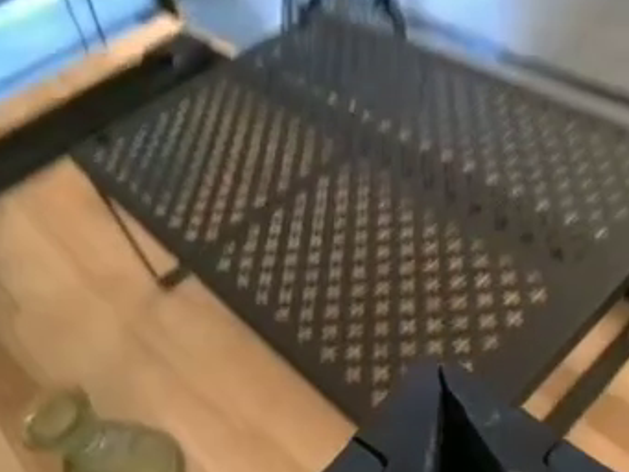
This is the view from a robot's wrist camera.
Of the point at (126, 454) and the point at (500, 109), the point at (126, 454) is lower.
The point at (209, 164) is 5.2 inches above the table.
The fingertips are 9.9 inches off the table.
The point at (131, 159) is 5.2 inches above the table.
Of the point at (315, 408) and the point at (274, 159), the point at (315, 408) is lower.
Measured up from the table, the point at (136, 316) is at 0.0 inches.
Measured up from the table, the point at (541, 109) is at 5.3 inches.
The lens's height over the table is 13.8 inches.
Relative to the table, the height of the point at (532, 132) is 5.3 inches.
